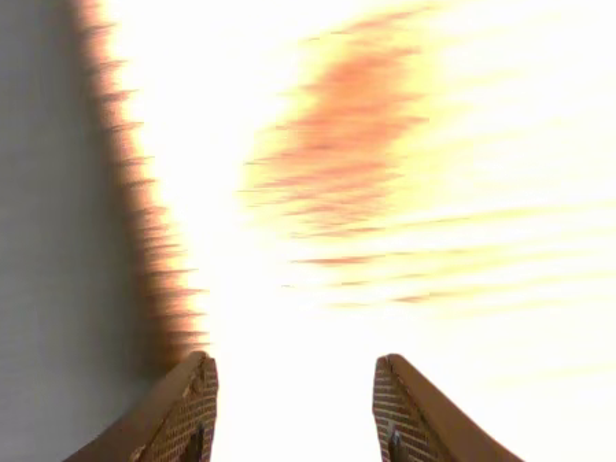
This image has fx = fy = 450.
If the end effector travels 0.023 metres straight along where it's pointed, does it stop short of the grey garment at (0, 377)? yes
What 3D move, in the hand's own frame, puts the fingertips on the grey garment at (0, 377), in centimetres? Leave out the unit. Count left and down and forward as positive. +11.5, +5.9, +5.7
